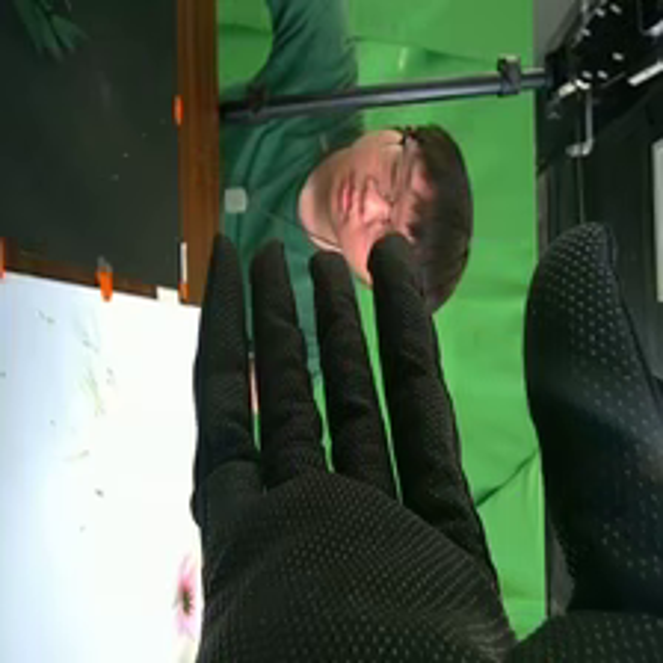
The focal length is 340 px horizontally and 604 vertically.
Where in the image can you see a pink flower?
(184, 596)

